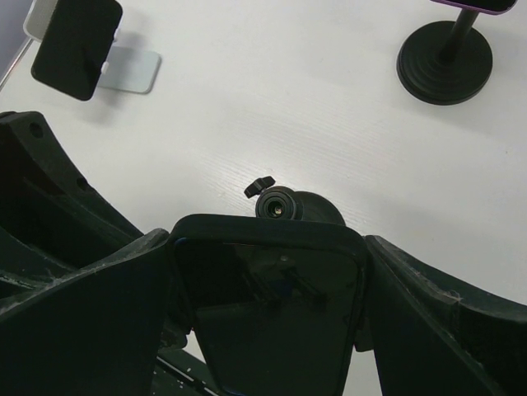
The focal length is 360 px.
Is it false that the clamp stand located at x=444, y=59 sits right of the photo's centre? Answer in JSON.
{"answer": "no"}
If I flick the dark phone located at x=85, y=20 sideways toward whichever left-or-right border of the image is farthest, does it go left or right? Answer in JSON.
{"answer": "right"}
